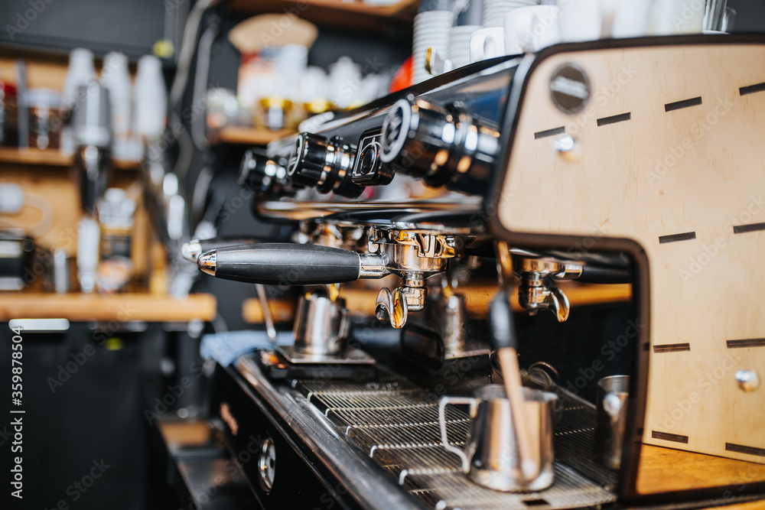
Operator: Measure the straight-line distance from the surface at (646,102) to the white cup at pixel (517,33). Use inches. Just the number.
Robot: 7
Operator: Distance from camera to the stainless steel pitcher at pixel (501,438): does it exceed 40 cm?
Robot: yes
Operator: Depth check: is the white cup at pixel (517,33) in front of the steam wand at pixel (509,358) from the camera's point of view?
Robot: no
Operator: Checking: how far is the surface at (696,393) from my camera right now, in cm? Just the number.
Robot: 92
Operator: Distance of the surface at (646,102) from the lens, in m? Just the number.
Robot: 0.84
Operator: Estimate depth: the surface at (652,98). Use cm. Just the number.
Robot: 84
